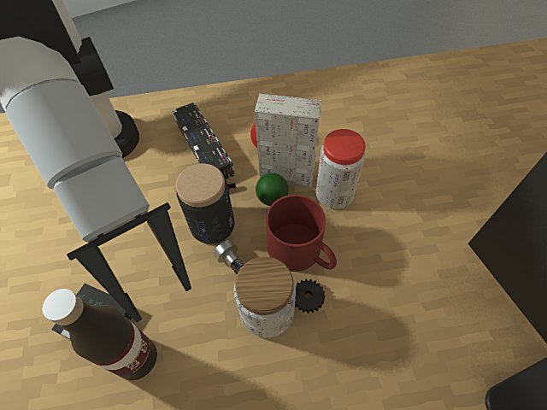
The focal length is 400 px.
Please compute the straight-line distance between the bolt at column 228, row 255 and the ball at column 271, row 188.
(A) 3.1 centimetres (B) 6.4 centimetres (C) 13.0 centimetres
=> (C)
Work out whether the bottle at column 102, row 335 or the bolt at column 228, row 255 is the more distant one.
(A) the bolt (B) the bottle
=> (A)
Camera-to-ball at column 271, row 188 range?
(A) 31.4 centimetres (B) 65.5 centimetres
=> (B)
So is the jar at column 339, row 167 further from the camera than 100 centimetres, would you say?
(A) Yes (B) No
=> (B)
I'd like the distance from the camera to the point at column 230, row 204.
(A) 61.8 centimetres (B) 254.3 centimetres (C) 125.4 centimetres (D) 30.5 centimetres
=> (A)
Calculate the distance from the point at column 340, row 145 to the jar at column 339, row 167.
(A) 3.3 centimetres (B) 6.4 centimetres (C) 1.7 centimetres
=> (A)
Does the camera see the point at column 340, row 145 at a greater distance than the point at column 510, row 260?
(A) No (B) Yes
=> (B)
